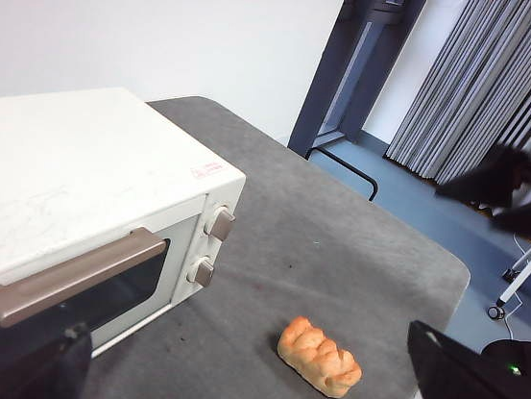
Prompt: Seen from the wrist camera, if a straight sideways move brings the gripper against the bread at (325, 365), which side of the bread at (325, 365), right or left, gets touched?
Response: left

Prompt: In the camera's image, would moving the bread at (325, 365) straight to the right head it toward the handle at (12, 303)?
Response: no

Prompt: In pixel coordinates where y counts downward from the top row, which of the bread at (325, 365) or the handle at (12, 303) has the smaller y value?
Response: the handle

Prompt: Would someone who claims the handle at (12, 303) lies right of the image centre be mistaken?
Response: yes

